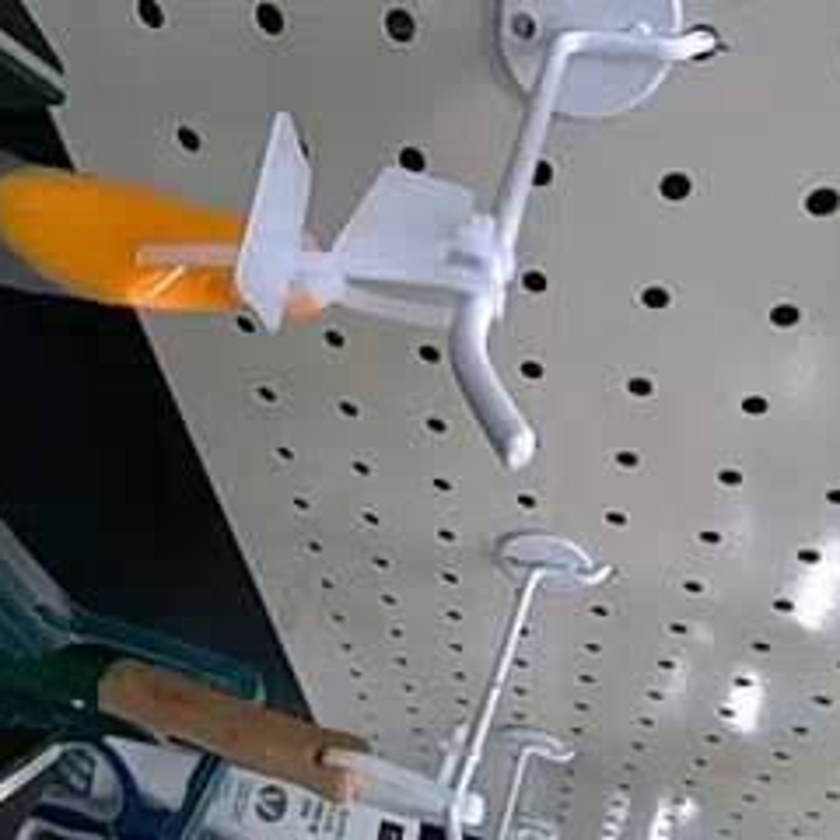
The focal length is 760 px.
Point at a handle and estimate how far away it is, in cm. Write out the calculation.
Position in the image: (152, 698)
Opposite edges: (222, 754), (243, 702)
Apparent size = sqrt((243 - 222)**2 + (754 - 702)**2) = 56 px
Real size ~ 1.6 cm
Distance from the camera = focal length * real size / apparent size = 760 * 1.6 / 56 = 21.7 cm
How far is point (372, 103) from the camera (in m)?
0.17
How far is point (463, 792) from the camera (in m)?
0.22
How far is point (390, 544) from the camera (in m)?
0.29
